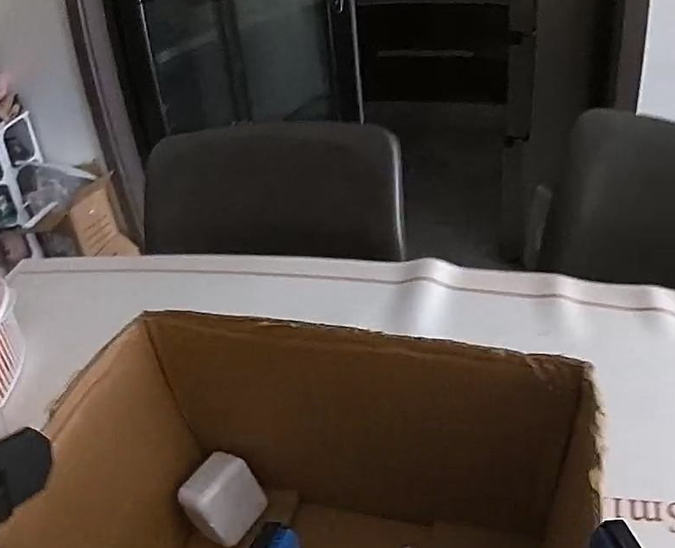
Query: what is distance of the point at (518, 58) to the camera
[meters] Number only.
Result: 1.36
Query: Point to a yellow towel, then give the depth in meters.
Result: not found
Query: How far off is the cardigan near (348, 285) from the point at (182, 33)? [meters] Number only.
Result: not in this picture
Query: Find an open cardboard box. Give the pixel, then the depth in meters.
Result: (350, 421), 0.26 metres
